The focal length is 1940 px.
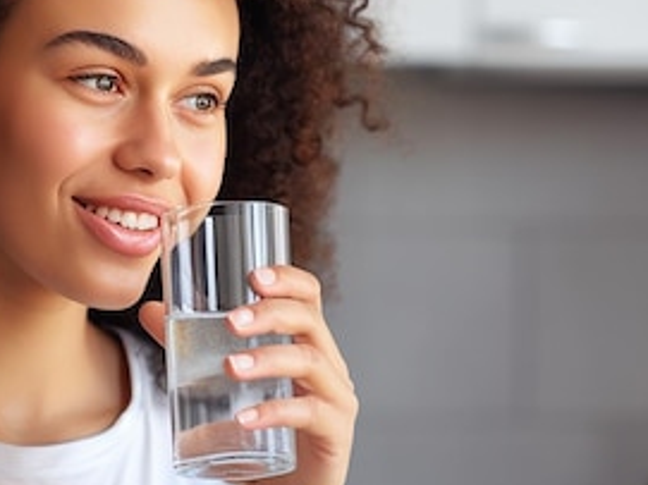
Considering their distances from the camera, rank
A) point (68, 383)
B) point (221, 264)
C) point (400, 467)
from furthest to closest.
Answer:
1. point (400, 467)
2. point (68, 383)
3. point (221, 264)

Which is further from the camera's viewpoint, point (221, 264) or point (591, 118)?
point (591, 118)

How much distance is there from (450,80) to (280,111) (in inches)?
60.0

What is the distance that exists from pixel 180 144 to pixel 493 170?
1.81 meters

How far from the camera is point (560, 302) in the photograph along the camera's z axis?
3017 millimetres

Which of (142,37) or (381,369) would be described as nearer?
(142,37)

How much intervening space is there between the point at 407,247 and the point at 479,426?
299 mm

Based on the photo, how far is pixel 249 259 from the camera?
3.75 ft

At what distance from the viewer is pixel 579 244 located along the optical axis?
9.90 ft

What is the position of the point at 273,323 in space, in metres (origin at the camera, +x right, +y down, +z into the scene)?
(-0.03, 0.05, 1.14)

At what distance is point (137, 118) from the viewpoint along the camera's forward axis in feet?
4.01

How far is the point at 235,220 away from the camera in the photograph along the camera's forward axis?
1.14 metres

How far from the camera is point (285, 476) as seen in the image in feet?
4.13

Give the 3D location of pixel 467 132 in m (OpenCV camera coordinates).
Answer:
(0.22, -0.17, 3.01)

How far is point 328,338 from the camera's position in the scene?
1.19m

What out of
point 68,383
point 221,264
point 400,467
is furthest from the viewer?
point 400,467

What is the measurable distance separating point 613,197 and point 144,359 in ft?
5.51

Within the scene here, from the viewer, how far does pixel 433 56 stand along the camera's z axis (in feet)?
8.82

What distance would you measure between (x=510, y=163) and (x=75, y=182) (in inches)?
72.8

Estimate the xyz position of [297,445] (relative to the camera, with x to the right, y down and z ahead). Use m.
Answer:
(-0.02, 0.13, 1.24)

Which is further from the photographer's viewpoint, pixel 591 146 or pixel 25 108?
pixel 591 146

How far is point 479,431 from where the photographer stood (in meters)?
3.01

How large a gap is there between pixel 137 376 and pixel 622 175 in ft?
5.63
